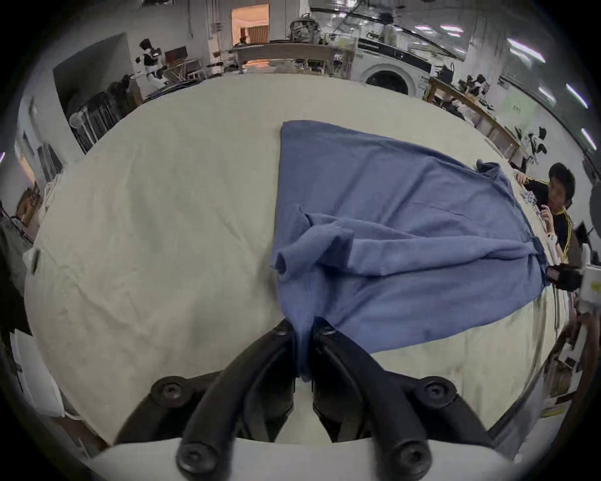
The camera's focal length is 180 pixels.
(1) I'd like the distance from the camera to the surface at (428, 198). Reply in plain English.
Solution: Its depth is about 21.5 cm.
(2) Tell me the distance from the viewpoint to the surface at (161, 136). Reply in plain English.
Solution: The camera is 23.3 cm from the surface at (161, 136).
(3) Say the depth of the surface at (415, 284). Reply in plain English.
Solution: Maybe 16.9 cm.
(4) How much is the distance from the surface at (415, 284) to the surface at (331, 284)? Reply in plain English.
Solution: roughly 9.9 cm
